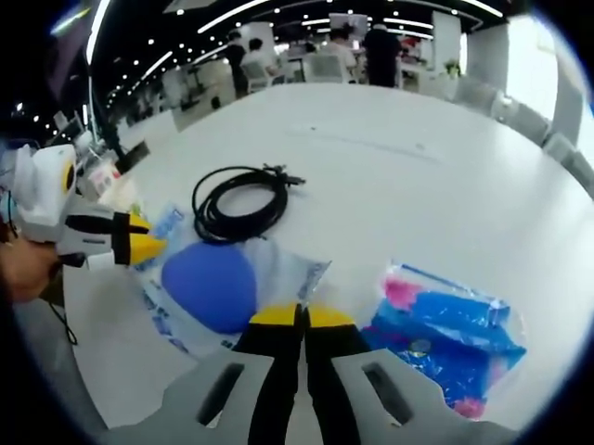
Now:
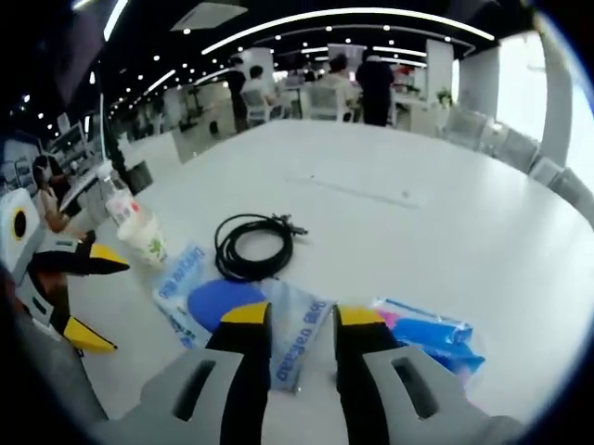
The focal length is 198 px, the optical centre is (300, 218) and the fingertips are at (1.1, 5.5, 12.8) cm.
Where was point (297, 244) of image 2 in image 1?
[292, 197]
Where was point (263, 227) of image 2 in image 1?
[251, 182]
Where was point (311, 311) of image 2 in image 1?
[306, 277]
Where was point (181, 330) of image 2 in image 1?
[153, 307]
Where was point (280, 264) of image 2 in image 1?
[270, 220]
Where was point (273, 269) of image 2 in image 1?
[261, 227]
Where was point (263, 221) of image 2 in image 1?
[251, 173]
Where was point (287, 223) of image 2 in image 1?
[280, 174]
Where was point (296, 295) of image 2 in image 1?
[289, 260]
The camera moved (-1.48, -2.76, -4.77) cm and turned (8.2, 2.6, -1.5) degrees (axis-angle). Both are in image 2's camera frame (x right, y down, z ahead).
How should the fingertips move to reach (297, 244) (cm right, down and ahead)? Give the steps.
In image 1: (292, 197)
Lens distortion: small
Corrected for the turn = (292, 197) rotated by (-8.2, -2.6, 1.5) degrees = (283, 225)
Disparity in y = 225 - 244 = -19 px
Pixels from centre = 225 - 218 = 7 px
Depth = (focal length × move down - pixels from centre × move ahead) / disparity = (198 × (-2.76) - 7 × (-4.77)) / (-19) = (-546.48 - (-33.39)) / (-19) = -513.09 / (-19) = 27.0 cm
Right of the camera = (x - centre x) × depth / focal length = (297 - 300) × 27.0 / 198 = -0.4 cm
Down from the camera = (y - centre y) × depth / focal length = (244 - 218) × 27.0 / 198 = 3.5 cm
Offset = (right, down, depth) - fingertips = (-0.4, 3.5, 27.0) - (1.1, 5.5, 12.8) = (-1.5, -2.0, 14.2) cm
Between the fingers? no
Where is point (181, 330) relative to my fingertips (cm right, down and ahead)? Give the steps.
In image 1: (153, 307)
Lens distortion: too large to triangulate
Estimated depth ≈ 16.8 cm
Right of the camera ≈ -13.6 cm
Down from the camera ≈ 12.8 cm
Offset = (right, down, depth) - fingertips = (-13.6, 12.8, 16.8) - (1.1, 5.5, 12.8) = (-14.7, 7.3, 4.0) cm
Between the fingers? no
